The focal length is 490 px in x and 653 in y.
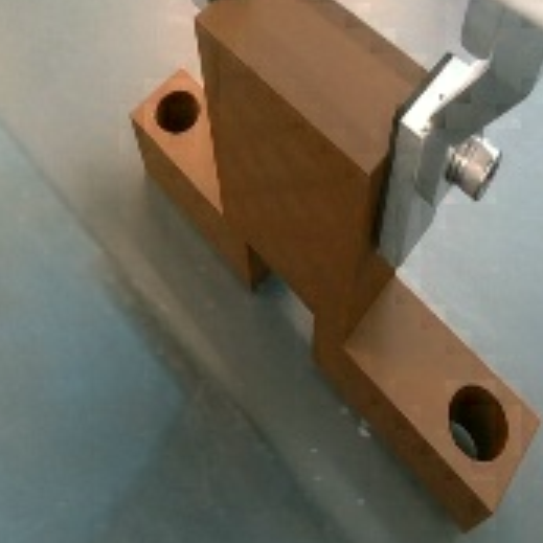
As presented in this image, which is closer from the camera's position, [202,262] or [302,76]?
[302,76]

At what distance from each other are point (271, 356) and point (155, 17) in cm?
16.8

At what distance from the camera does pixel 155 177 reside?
23.0cm

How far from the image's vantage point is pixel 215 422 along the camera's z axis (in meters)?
0.186

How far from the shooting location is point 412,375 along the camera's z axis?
0.164 meters

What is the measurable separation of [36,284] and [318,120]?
0.469ft

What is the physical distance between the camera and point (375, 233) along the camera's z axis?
0.132 metres

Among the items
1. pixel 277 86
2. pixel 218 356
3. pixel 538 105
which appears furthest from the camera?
pixel 538 105

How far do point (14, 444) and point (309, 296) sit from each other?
117 millimetres

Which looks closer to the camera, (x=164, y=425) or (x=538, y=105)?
(x=164, y=425)

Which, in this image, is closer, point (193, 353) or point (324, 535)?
point (324, 535)

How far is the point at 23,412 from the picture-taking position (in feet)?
0.617

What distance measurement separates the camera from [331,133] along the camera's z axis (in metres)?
0.114

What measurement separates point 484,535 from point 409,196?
0.373ft

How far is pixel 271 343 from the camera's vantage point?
20.4 centimetres

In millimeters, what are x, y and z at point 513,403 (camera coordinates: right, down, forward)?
(80, 33, 161)

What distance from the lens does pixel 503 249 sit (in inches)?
8.65

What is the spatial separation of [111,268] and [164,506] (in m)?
0.079

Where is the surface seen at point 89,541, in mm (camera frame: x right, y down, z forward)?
(-62, 69, 171)

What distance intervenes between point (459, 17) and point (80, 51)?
21.5 centimetres

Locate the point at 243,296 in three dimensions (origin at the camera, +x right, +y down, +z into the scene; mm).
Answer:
(-12, 8, 212)

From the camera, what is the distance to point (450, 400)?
6.37 inches

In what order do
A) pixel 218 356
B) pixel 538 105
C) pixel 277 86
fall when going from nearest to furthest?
pixel 277 86 < pixel 218 356 < pixel 538 105
